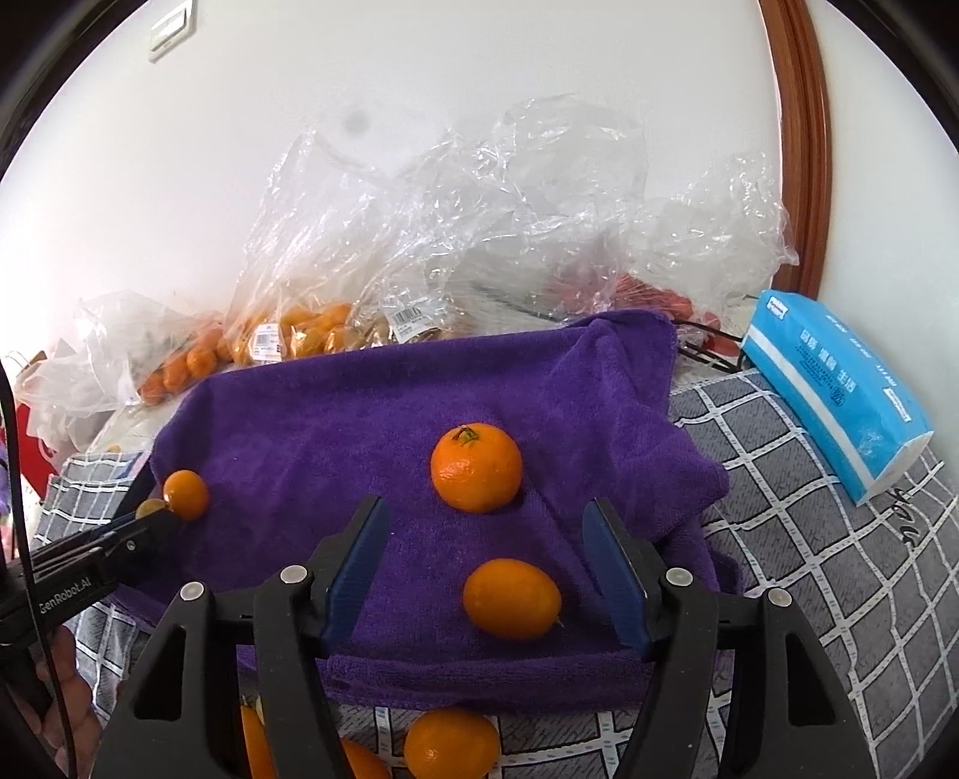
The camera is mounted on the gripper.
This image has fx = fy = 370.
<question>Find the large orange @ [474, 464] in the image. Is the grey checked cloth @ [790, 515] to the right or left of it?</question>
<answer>right</answer>
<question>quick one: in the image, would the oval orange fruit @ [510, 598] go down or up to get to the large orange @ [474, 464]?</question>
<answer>up</answer>
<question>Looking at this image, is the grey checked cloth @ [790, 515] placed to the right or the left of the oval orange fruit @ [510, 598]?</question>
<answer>right</answer>
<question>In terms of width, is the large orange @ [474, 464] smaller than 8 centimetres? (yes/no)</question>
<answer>yes</answer>
